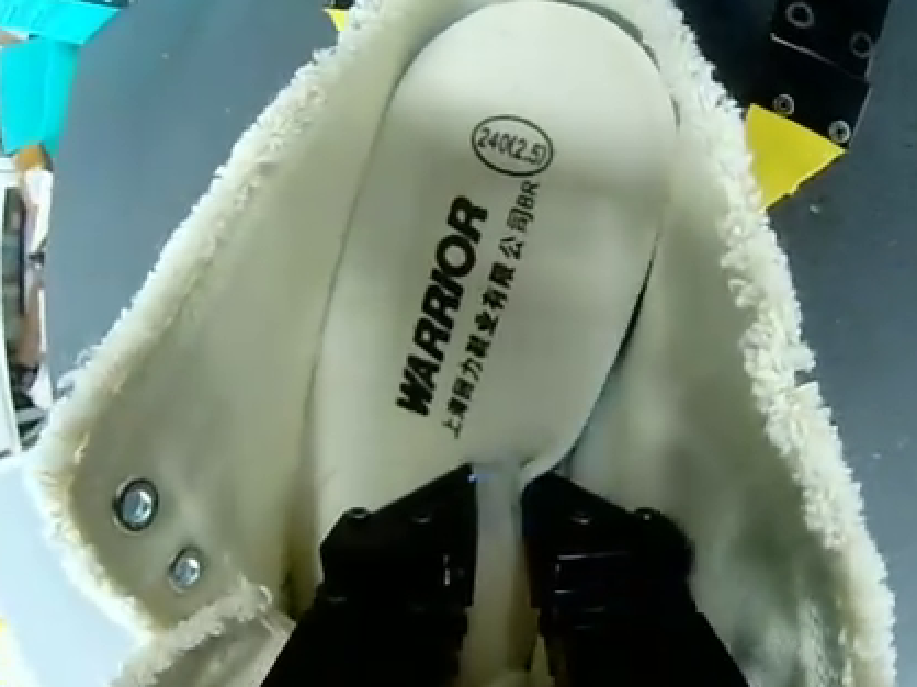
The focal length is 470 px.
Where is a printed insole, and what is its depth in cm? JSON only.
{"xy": [516, 178], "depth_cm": 9.1}
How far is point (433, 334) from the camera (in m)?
0.10
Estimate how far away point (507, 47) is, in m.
0.09
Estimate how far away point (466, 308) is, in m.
0.10
